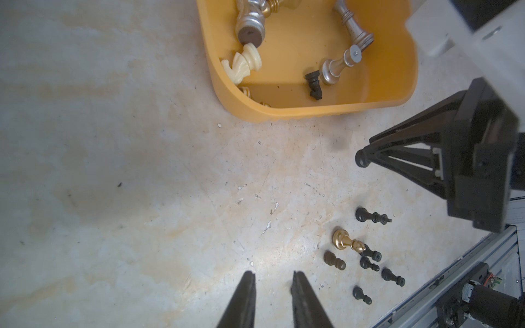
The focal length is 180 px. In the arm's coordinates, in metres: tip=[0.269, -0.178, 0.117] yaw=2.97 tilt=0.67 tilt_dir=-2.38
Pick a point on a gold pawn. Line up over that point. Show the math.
Gold pawn: at (341, 240)
Where the gripper would land: (224, 229)
Gap right in the picture ≈ 0.147 m
Gap up in the picture ≈ -0.026 m
Picture right, in the arm's axes = (cos(yaw), sin(yaw)) = (cos(2.97), sin(2.97)) = (-0.985, 0.171)
Picture up, in the arm's axes = (-sin(yaw), cos(yaw)) = (-0.171, -0.985)
Move = gap right × picture right + gap up × picture up = 0.147 × (-0.985, 0.171) + (-0.026) × (-0.171, -0.985) = (-0.140, 0.051) m
New position = tip + move = (0.269, -0.178) + (-0.140, 0.051) = (0.129, -0.127) m
Distance to move = √((-0.140)² + 0.051²) = 0.149 m
Lined up already (within 0.02 m)? 0.149 ≥ 0.02, so no
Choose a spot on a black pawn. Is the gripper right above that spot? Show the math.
Black pawn: at (358, 293)
Where the gripper would land: (224, 229)
Gap right in the picture ≈ 0.184 m
Gap up in the picture ≈ -0.100 m
Picture right, in the arm's axes = (cos(yaw), sin(yaw)) = (cos(2.97), sin(2.97)) = (-0.985, 0.171)
Picture up, in the arm's axes = (-sin(yaw), cos(yaw)) = (-0.171, -0.985)
Move = gap right × picture right + gap up × picture up = 0.184 × (-0.985, 0.171) + (-0.100) × (-0.171, -0.985) = (-0.164, 0.130) m
New position = tip + move = (0.269, -0.178) + (-0.164, 0.130) = (0.105, -0.048) m
Distance to move = √((-0.164)² + 0.130²) = 0.209 m
Lined up (within 0.02 m)? 0.209 ≥ 0.02, so no
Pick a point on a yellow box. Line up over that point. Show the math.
Yellow box: at (307, 37)
Where the gripper would land: (224, 229)
Gap right in the picture ≈ 0.098 m
Gap up in the picture ≈ 0.214 m
Picture right, in the arm's axes = (cos(yaw), sin(yaw)) = (cos(2.97), sin(2.97)) = (-0.985, 0.171)
Picture up, in the arm's axes = (-sin(yaw), cos(yaw)) = (-0.171, -0.985)
Move = gap right × picture right + gap up × picture up = 0.098 × (-0.985, 0.171) + 0.214 × (-0.171, -0.985) = (-0.133, -0.194) m
New position = tip + move = (0.269, -0.178) + (-0.133, -0.194) = (0.136, -0.372) m
Distance to move = √((-0.133)² + (-0.194)²) = 0.235 m
Lined up already (within 0.02 m)? 0.235 ≥ 0.02, so no
